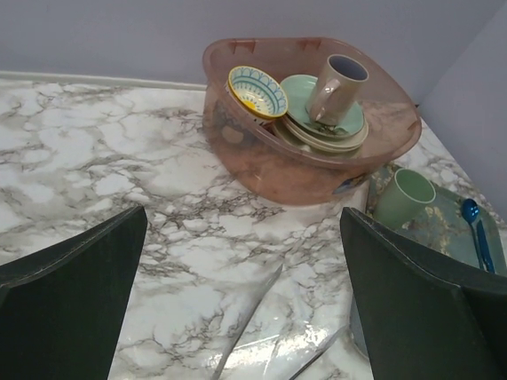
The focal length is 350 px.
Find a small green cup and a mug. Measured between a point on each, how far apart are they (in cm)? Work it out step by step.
Small green cup: at (407, 193), depth ≈ 63.8 cm
Mug: at (342, 75), depth ≈ 62.7 cm
Offset across the image ≈ 24.7 cm
Depth offset = 63.8 - 62.7 = 1.1 cm
Straight-line distance = √(offset across the image² + depth offset²) = √(24.7² + 1.1²) = 24.7 cm
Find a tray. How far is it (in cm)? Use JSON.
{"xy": [439, 228], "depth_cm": 71.2}
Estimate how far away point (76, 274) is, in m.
0.09
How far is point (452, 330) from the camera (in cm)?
6.5
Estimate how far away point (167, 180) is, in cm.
58.8
